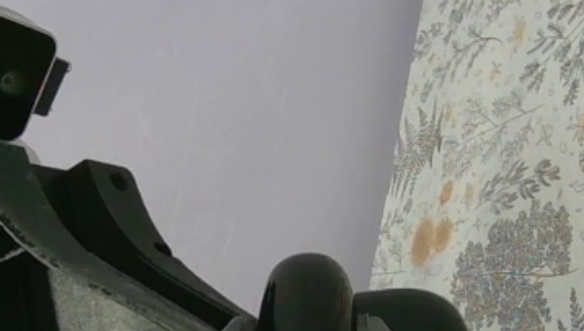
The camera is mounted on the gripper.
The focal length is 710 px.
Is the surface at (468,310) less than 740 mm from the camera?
yes
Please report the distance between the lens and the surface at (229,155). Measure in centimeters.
The surface at (229,155) sits about 82.5 cm away.
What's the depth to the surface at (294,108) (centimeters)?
I'd estimate 84.8 cm.
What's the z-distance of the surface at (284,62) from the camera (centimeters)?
Its depth is about 85.1 cm.
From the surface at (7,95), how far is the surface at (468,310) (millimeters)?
That's roughly 384 mm.
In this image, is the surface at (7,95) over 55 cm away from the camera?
no
